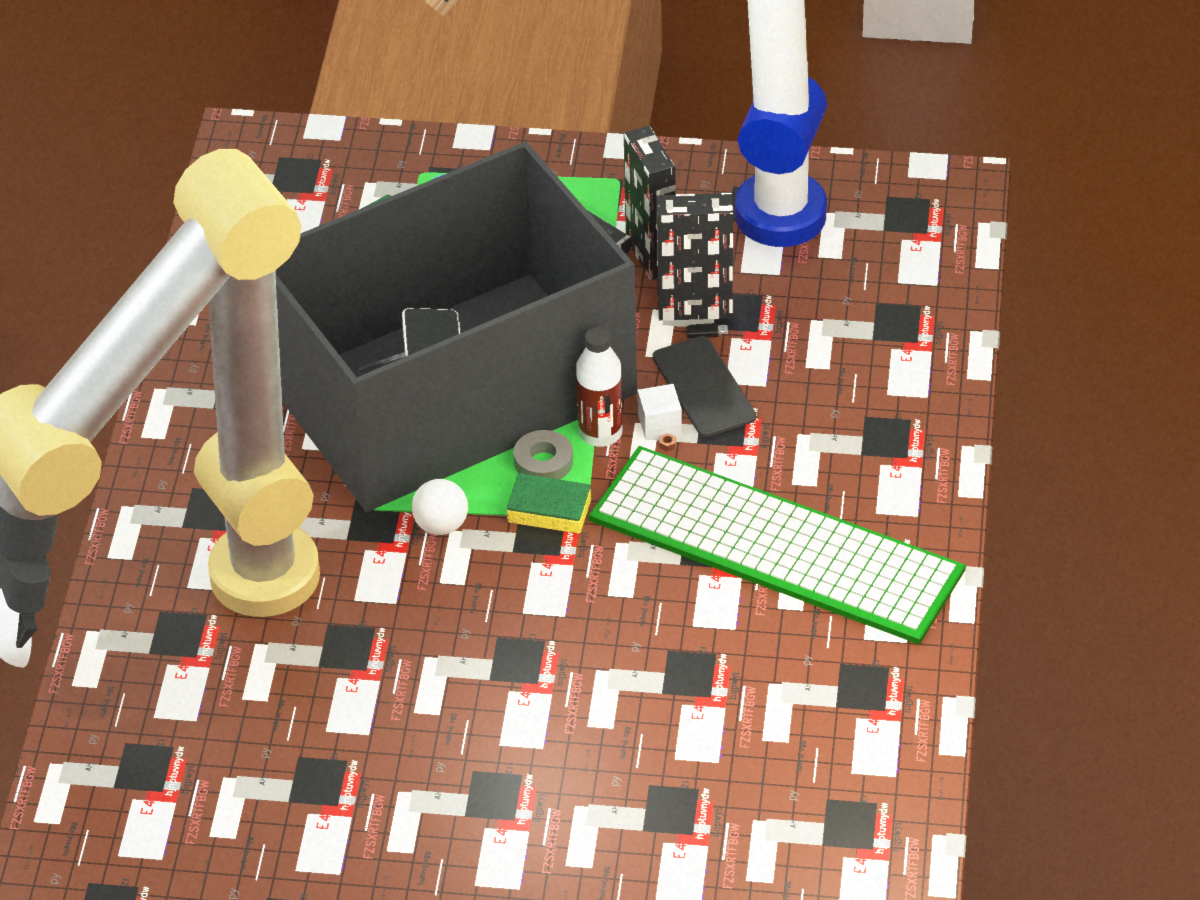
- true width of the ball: 0.2ft.
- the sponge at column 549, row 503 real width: 0.2ft.
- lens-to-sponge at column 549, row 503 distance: 15.0ft.
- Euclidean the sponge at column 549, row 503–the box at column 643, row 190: 1.5ft.
